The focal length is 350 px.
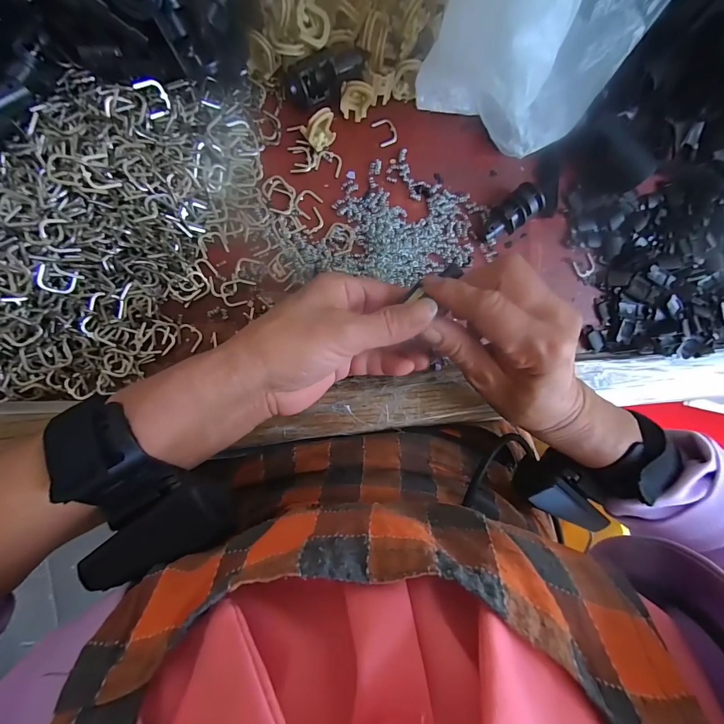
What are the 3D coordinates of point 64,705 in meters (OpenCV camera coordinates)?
(-0.092, 0.107, 0.109)

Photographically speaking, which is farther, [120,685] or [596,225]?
[596,225]

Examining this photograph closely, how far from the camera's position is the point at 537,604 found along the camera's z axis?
119mm

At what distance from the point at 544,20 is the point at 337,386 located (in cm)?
23.7

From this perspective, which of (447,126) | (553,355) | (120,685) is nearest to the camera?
(120,685)

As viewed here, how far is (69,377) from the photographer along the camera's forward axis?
242 mm

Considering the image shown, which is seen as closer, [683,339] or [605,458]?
[605,458]

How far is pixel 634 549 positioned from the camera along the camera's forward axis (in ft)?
0.64

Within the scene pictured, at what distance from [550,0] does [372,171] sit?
13.4 centimetres

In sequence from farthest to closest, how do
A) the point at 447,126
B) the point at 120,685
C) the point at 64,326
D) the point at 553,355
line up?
1. the point at 447,126
2. the point at 64,326
3. the point at 553,355
4. the point at 120,685

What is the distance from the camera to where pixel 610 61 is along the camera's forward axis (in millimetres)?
213

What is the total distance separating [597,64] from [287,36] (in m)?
0.20

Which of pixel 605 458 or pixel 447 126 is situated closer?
pixel 605 458

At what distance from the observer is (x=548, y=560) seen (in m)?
0.15

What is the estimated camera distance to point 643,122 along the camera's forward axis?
299 mm

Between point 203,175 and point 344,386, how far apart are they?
0.18 metres

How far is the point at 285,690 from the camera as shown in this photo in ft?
0.34

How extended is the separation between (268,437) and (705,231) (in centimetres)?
41.0

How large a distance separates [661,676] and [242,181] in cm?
33.2

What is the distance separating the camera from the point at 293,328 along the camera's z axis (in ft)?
0.55

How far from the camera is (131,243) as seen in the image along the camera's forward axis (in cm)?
22.9

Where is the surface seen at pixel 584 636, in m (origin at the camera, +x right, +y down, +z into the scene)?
(0.077, 0.095, 0.121)

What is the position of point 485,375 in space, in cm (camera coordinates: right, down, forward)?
(6.9, 0.8, 19.4)
